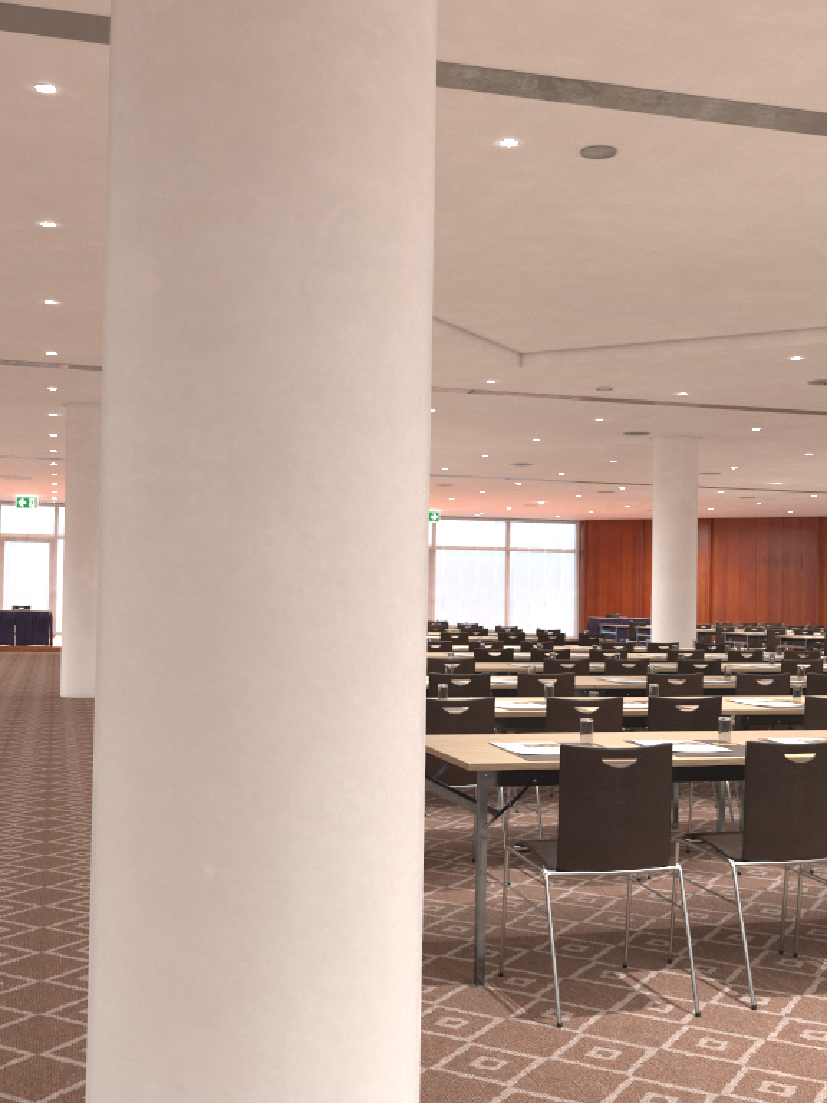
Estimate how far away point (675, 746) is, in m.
5.38
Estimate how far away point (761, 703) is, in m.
7.74
